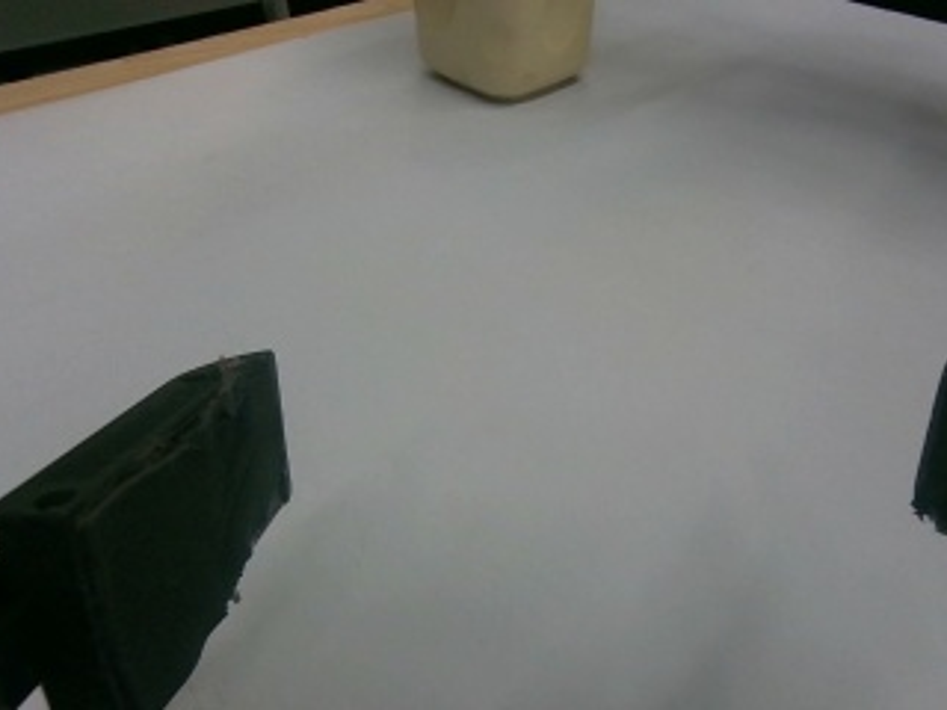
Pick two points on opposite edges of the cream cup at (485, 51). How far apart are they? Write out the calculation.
Real size ≈ 9.5 cm
Edges: (421, 51), (587, 51)
Size in the image = 587 − 421 = 166 px
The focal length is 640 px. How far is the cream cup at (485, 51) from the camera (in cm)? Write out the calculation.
Depth = focal length × real size / size in the image = 640 × 9.5 / 166 = 36.6 cm
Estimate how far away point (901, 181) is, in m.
0.322
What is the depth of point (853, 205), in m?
0.303
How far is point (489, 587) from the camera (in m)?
0.157
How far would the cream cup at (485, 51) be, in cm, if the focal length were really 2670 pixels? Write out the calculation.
Depth = focal length × real size / size in the image = 2670 × 9.5 / 166 = 152.8 cm
